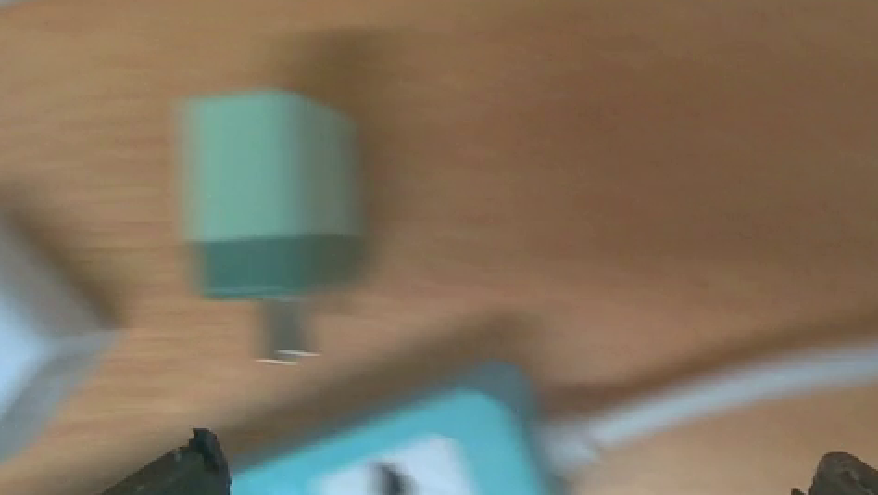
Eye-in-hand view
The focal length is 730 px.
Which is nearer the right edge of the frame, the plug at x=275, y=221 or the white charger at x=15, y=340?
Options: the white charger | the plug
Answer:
the plug
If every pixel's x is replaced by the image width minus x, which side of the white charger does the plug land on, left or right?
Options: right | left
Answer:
left
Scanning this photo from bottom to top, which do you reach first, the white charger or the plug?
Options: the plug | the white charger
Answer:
the white charger
